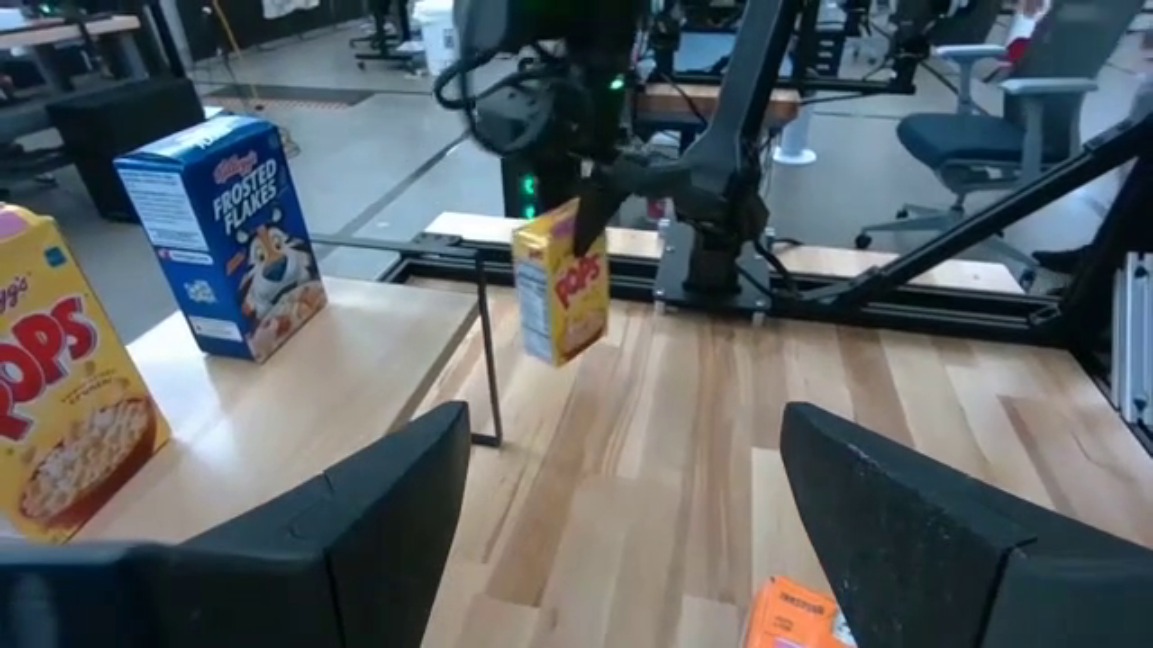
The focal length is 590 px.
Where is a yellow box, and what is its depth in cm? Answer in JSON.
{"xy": [81, 422], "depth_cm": 24.6}
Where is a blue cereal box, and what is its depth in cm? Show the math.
Position in the image: (206, 179)
Edge pixels: (188, 129), (280, 345)
Apparent size = √((280 - 188)² + (345 - 129)²) = 235 px
Real size ≈ 12.7 cm
Distance from the camera = focal length × real size / apparent size = 590 × 12.7 / 235 = 31.9 cm
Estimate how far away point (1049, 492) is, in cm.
44.2
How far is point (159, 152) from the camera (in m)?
0.283
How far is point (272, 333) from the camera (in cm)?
34.9
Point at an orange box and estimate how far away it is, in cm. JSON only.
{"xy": [795, 614], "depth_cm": 24.1}
